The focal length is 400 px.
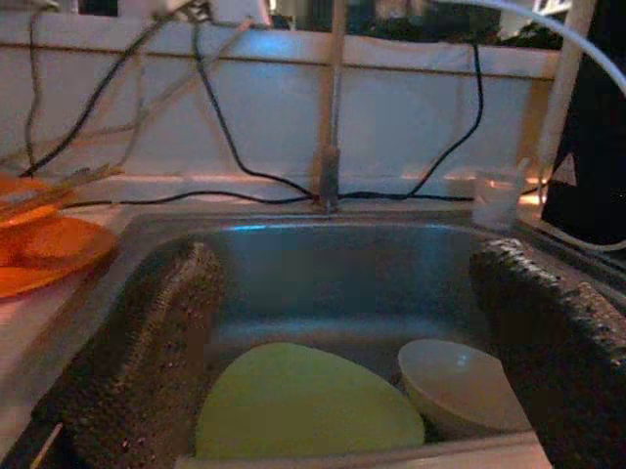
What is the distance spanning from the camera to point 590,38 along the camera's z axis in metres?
0.479

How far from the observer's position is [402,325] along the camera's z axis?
1.896 feet

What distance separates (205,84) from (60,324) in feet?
1.114

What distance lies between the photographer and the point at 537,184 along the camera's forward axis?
0.616 m

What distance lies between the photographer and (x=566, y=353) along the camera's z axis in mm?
67

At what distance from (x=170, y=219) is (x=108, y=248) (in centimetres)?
12.6

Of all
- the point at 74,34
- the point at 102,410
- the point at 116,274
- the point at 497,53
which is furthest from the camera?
the point at 497,53

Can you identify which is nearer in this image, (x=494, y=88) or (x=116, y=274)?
(x=116, y=274)

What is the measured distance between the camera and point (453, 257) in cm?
55.3

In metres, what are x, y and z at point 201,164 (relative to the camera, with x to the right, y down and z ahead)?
(-0.161, -0.098, 0.569)

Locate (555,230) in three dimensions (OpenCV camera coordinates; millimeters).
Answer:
(326, -4, 531)

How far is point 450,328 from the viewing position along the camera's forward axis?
0.566 metres

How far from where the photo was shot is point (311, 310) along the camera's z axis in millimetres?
564

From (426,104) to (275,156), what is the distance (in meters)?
0.240

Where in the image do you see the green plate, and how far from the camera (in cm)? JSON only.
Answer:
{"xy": [302, 406], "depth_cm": 42.9}

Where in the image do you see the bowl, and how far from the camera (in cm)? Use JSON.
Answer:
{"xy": [454, 386], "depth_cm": 46.3}

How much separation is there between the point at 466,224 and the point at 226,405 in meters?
0.390

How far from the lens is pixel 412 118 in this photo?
597mm

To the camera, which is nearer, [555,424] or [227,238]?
[555,424]
